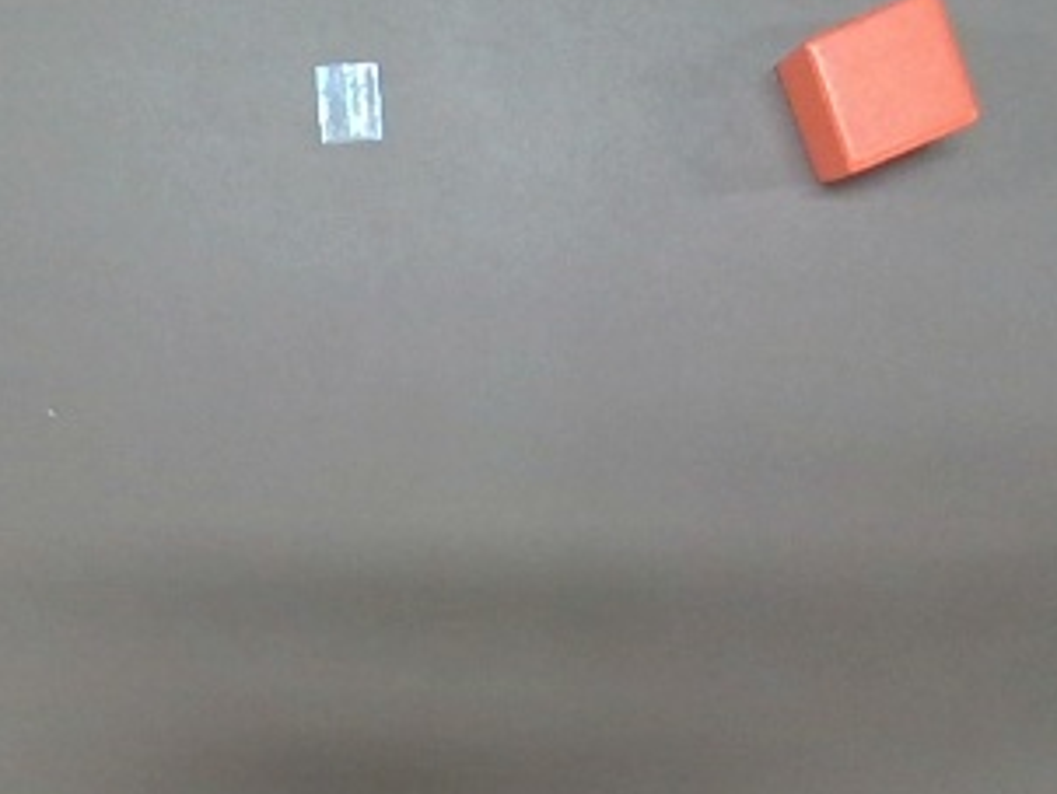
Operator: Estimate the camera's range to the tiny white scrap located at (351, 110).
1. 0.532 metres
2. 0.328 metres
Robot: 1
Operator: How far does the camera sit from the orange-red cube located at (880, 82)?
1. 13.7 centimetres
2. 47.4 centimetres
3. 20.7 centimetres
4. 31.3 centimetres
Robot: 2
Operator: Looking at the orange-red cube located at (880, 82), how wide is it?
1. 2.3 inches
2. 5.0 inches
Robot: 1
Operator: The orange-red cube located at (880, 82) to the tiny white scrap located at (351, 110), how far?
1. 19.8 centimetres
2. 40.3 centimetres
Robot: 1
